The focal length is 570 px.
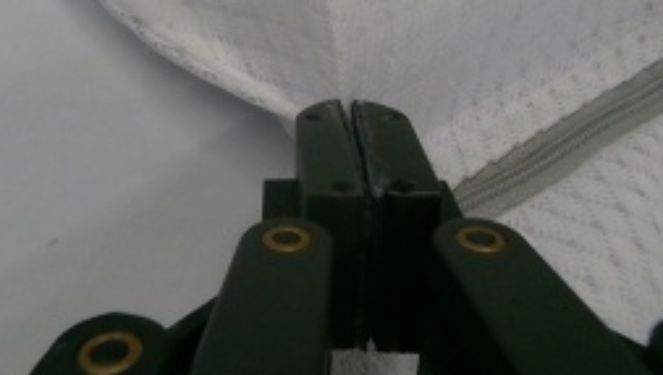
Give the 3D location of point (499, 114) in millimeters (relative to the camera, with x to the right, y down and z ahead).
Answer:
(48, -21, 166)

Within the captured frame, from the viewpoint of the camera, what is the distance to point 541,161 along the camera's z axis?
164 mm

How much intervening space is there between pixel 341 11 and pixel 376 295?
80mm

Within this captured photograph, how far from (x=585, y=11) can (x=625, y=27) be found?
0.016m

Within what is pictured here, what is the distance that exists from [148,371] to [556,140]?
0.141 m

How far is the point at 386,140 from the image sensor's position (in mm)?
99

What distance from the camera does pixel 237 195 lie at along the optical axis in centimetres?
13.9

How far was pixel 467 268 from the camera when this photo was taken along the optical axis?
7.1 centimetres

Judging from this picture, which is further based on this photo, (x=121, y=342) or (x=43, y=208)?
(x=43, y=208)

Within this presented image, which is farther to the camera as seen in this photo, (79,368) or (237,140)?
(237,140)

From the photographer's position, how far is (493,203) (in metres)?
0.154

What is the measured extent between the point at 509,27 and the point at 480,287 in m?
0.119

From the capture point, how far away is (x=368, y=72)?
0.145 m

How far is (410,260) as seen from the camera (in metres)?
0.087

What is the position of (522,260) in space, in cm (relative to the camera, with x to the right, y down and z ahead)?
(2.4, 0.9, 7.3)

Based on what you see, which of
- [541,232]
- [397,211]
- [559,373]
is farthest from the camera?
[541,232]

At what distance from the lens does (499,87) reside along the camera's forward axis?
167mm

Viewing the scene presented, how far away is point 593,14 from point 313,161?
5.11 inches

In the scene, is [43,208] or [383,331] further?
[43,208]

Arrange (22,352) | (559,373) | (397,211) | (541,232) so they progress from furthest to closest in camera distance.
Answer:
(541,232), (22,352), (397,211), (559,373)

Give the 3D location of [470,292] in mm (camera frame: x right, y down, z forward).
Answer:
(16, 12, 67)

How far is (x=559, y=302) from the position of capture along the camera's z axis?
2.60 inches
